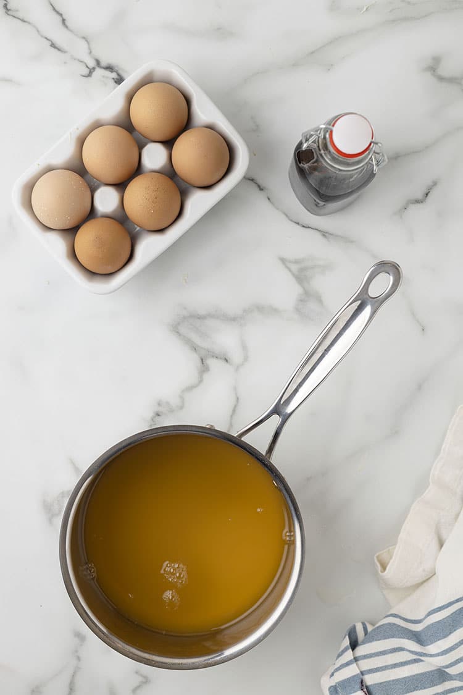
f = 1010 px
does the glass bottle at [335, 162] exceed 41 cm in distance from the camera yep
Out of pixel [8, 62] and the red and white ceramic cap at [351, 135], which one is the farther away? pixel [8, 62]
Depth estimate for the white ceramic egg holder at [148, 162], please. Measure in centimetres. 74.4 cm
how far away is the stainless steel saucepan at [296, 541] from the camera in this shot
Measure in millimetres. 683 mm
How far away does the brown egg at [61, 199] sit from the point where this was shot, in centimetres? 71.7 cm
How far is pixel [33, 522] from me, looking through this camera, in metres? 0.772 m
